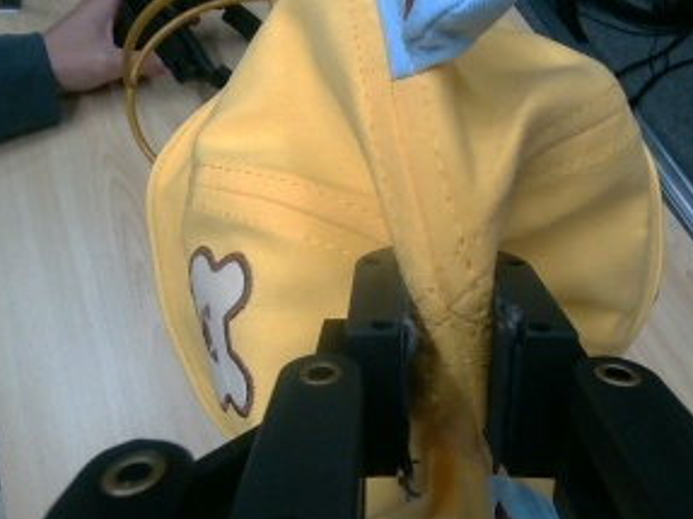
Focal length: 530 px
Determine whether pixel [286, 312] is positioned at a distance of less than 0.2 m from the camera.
yes

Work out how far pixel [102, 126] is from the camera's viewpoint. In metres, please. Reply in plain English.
Looking through the camera, pixel [102, 126] is about 0.506 m away.

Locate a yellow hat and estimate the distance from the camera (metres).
[406, 223], 0.090 m

